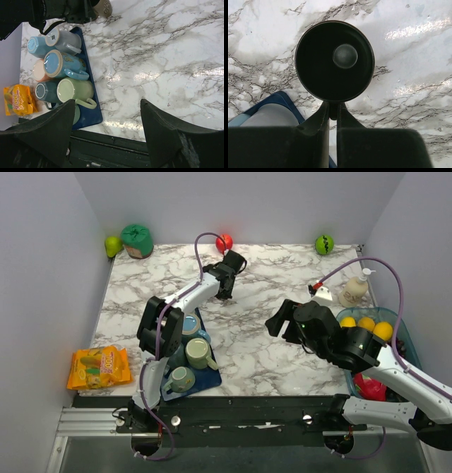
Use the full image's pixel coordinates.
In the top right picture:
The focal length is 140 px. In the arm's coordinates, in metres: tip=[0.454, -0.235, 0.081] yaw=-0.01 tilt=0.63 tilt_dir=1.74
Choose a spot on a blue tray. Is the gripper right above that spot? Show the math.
Blue tray: at (278, 100)
Spot straight below the gripper: (342, 88)
Gap right in the image ≈ -0.108 m
Gap up in the image ≈ -0.026 m
Image right, in the arm's axes = (cos(yaw), sin(yaw)) = (cos(-0.01), sin(-0.01)) = (1.000, -0.010)
Image up, in the arm's axes = (-sin(yaw), cos(yaw)) = (0.010, 1.000)
Move = gap right × image right + gap up × image up = -0.108 × (1.000, -0.010) + (-0.026) × (0.010, 1.000) = (-0.108, -0.025) m
Goal = tip + move = (0.454, -0.235) + (-0.108, -0.025) = (0.346, -0.260) m
Length of the move = √((-0.108)² + (-0.025)²) = 0.111 m
Lined up (within 0.02 m)? 0.111 ≥ 0.02, so no
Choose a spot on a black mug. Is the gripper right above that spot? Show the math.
Black mug: at (335, 61)
Spot straight below the gripper: (342, 88)
Gap right in the image ≈ -0.005 m
Gap up in the image ≈ 0.042 m
Image right, in the arm's axes = (cos(yaw), sin(yaw)) = (cos(-0.01), sin(-0.01)) = (1.000, -0.010)
Image up, in the arm's axes = (-sin(yaw), cos(yaw)) = (0.010, 1.000)
Move = gap right × image right + gap up × image up = -0.005 × (1.000, -0.010) + 0.042 × (0.010, 1.000) = (-0.005, 0.042) m
Goal = tip + move = (0.454, -0.235) + (-0.005, 0.042) = (0.449, -0.193) m
Length of the move = √((-0.005)² + 0.042²) = 0.042 m
Lined up (within 0.02 m)? 0.042 ≥ 0.02, so no
